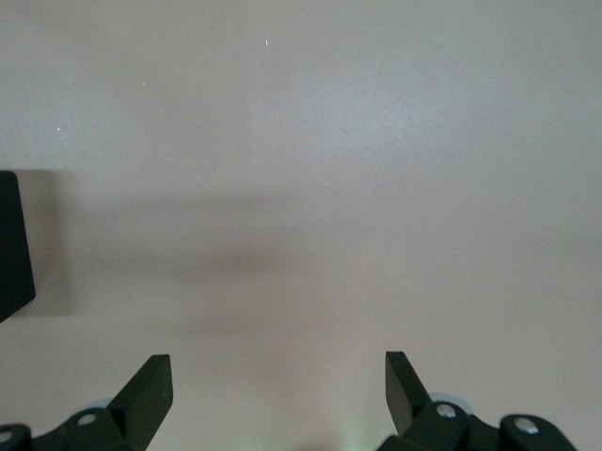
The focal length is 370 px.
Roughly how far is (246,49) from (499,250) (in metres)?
0.521

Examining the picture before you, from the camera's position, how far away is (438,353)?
2.126ft

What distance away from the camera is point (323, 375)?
2.163ft

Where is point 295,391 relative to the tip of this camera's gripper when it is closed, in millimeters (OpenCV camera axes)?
(-3, 243, 503)

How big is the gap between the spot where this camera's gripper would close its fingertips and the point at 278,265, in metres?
0.454

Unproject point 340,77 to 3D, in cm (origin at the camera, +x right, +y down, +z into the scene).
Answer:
(5.6, -22.9, 55.5)

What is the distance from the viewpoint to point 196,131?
57.2 cm

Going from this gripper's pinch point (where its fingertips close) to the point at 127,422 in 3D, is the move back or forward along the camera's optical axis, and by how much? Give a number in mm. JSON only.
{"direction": "back", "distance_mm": 49}

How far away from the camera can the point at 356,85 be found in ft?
1.826

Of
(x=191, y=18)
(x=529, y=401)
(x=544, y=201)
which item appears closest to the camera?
(x=191, y=18)

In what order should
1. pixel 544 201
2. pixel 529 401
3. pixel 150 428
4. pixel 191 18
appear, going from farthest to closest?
pixel 529 401 → pixel 544 201 → pixel 191 18 → pixel 150 428

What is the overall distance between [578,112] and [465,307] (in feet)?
1.175

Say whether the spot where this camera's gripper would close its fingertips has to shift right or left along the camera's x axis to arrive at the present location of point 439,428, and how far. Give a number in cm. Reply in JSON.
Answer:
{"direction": "right", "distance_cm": 4.7}

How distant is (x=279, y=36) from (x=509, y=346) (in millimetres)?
650

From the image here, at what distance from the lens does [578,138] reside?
0.570 m

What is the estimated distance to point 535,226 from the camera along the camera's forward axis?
59.9 cm

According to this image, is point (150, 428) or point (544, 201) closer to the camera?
point (150, 428)

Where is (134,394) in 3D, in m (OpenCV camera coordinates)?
(-0.056, 0.055, 0.119)

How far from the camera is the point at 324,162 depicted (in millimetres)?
581

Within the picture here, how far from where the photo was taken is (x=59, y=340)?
65.0 centimetres

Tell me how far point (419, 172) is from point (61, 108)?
574mm

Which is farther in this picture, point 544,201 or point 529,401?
point 529,401

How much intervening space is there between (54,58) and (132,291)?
388 mm

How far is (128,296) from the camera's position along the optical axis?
63.1cm

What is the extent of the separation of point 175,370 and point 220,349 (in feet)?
0.311

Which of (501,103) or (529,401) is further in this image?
(529,401)

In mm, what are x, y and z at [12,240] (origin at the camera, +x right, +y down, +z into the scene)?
(-463, 21, 574)
